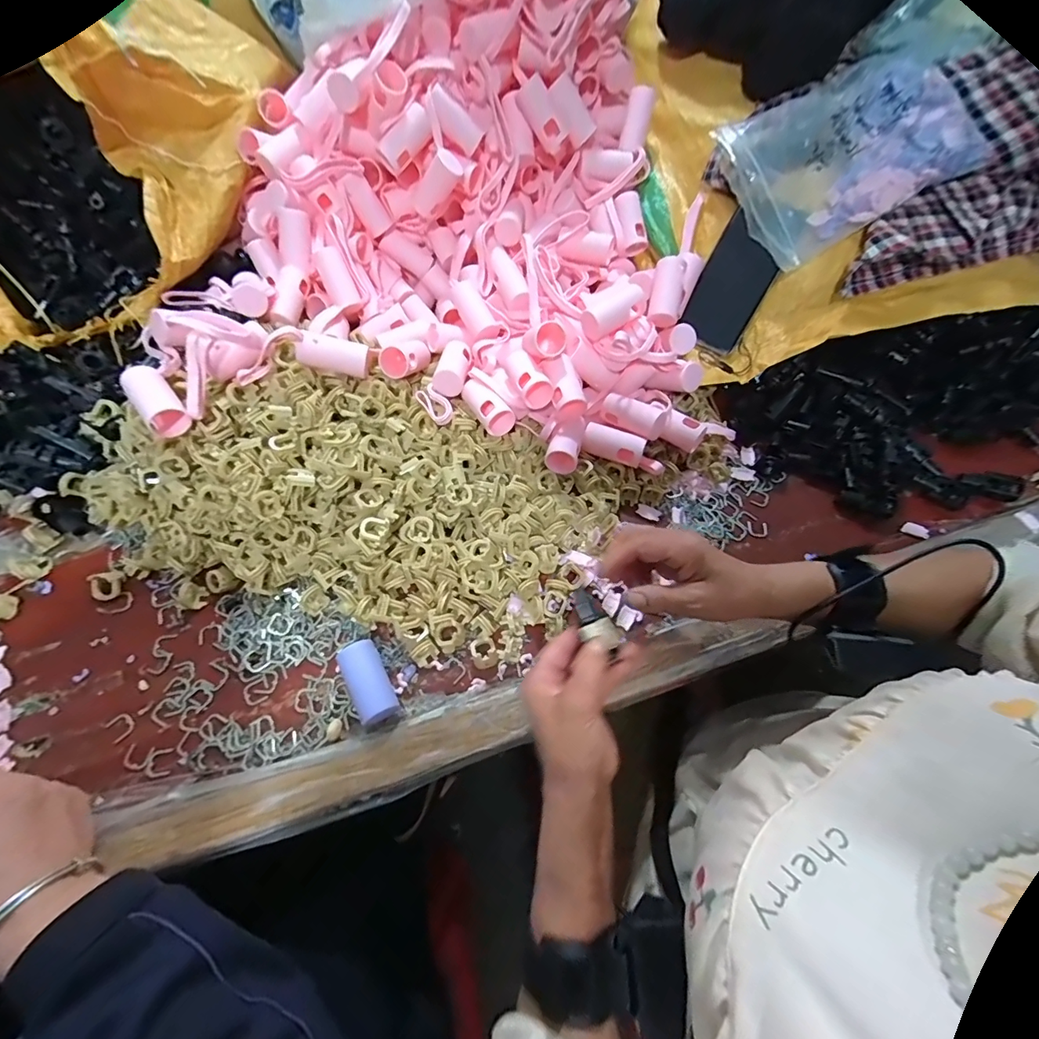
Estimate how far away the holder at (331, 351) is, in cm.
43.6
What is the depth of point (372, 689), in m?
0.36
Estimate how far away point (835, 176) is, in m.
0.42
